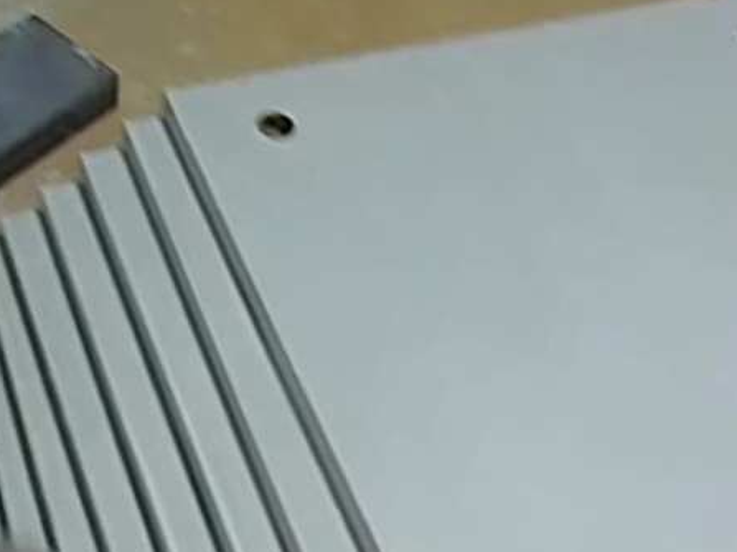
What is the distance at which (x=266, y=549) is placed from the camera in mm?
361

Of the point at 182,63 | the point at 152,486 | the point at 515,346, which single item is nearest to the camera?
the point at 152,486

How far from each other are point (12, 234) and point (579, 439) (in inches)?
8.97

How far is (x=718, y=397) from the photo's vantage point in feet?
1.42

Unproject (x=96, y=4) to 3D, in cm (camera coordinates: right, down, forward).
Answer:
(-15.8, -15.9, 67.2)

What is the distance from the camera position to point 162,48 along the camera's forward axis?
656 millimetres

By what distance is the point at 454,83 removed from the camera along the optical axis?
0.48 meters

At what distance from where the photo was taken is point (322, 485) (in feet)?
1.21

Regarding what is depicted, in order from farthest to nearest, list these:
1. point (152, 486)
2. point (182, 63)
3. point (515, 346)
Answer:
point (182, 63) > point (515, 346) > point (152, 486)

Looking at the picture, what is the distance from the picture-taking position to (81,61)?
618mm

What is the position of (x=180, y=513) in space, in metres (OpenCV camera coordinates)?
(-0.062, 0.079, 0.377)

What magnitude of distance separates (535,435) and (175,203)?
15.3cm

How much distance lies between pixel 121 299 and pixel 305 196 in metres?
0.08

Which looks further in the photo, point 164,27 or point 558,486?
point 164,27

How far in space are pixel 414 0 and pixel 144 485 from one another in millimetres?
427

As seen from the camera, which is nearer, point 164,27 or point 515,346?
point 515,346

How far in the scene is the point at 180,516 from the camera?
37.6 centimetres

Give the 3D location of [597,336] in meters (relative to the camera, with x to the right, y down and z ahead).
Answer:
(0.081, 0.023, 0.439)

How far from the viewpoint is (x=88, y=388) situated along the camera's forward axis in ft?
1.35

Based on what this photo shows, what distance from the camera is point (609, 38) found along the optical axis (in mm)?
519

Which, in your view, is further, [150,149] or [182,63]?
[182,63]

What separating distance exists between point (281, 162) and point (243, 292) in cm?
6.0

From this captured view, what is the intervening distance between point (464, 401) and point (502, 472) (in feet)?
0.09
